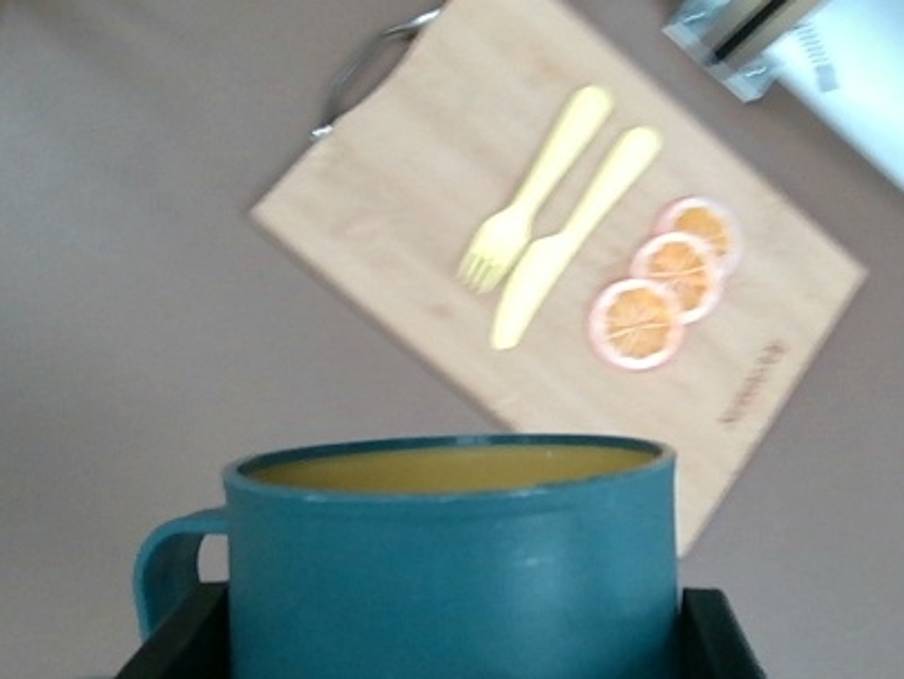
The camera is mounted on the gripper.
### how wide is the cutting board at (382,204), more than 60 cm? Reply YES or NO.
NO

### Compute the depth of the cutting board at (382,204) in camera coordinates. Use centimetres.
Around 51 cm

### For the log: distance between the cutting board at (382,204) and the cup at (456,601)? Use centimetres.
Around 42 cm

